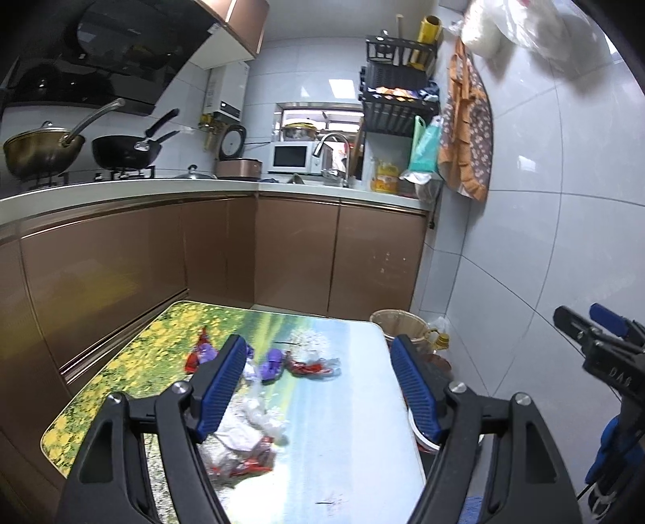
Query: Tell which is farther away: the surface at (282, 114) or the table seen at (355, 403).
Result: the surface at (282, 114)
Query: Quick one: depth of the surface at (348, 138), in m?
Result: roughly 1.615 m
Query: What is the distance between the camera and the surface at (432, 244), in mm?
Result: roughly 1042 mm
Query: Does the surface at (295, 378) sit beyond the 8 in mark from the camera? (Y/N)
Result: Y
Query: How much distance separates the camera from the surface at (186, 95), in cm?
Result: roughly 109.1 cm
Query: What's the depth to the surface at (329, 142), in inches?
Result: roughly 65.3 in
